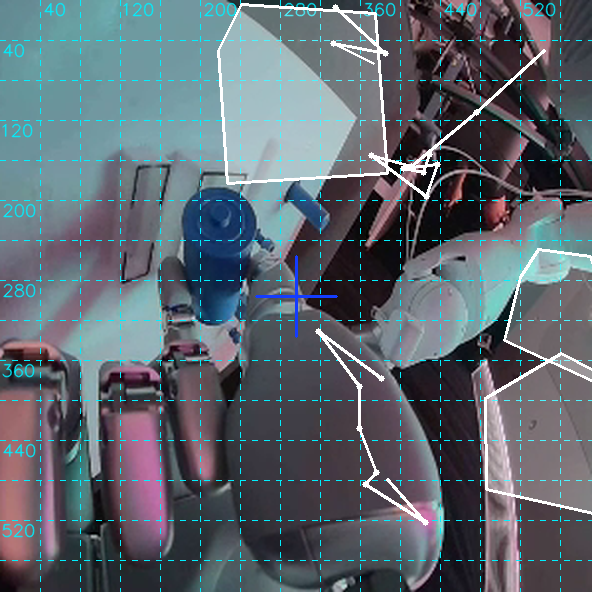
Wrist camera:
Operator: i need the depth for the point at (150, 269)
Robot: Roughly 0.134 metres from the viewpoint.
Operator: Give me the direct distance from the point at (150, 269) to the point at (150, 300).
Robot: My estimate is 0.042 metres.
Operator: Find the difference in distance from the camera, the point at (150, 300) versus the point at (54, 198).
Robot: I'd say 0.095 metres.
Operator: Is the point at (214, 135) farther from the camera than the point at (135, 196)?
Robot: Yes.
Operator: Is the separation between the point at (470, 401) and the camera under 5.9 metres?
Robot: Yes.
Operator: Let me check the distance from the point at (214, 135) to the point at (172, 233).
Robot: I'd say 0.051 metres.
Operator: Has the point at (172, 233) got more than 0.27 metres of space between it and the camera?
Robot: No.
